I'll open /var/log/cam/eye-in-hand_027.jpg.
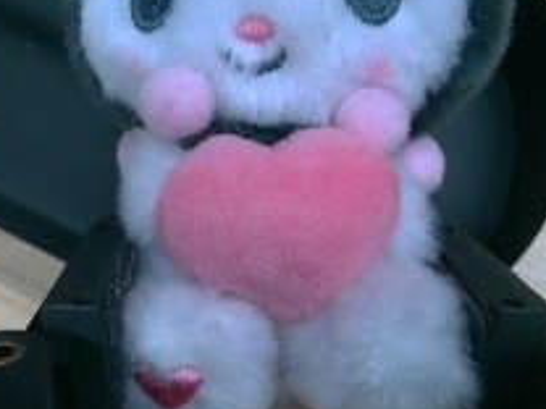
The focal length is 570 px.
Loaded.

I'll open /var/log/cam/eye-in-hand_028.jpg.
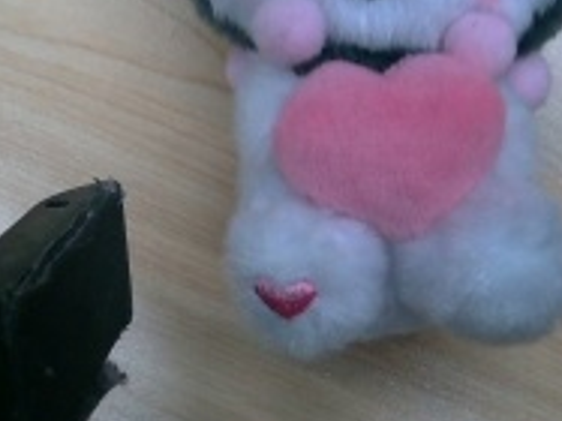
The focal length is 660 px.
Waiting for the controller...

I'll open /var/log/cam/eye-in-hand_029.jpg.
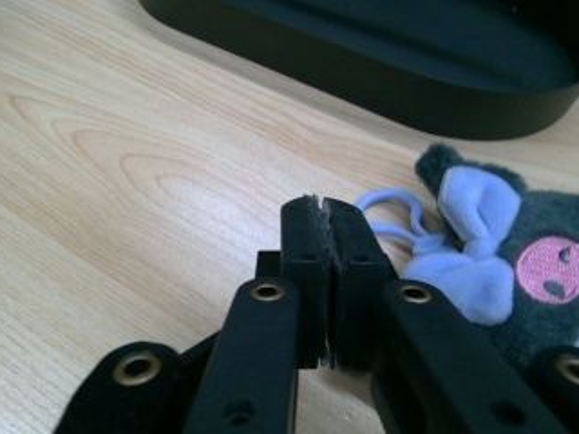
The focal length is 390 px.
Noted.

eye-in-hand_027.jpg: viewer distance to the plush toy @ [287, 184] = 7.3 centimeters
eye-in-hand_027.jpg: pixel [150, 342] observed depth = 7.4 centimeters
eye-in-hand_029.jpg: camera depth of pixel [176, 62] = 21.9 centimeters
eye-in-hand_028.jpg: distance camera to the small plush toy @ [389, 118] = 7.6 centimeters
